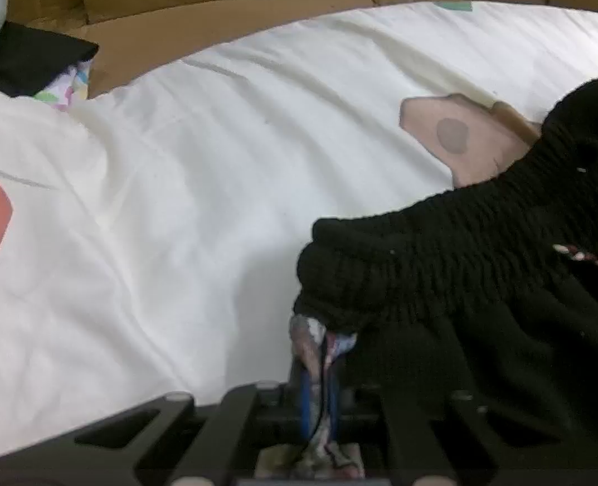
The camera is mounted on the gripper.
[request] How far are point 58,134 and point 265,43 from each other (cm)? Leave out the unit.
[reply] 15.2
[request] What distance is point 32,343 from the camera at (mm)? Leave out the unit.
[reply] 160
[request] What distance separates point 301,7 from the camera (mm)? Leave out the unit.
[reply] 340
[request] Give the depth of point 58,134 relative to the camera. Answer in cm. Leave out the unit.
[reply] 20.9
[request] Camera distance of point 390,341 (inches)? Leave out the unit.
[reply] 6.0
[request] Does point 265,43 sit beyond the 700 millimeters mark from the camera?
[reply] No
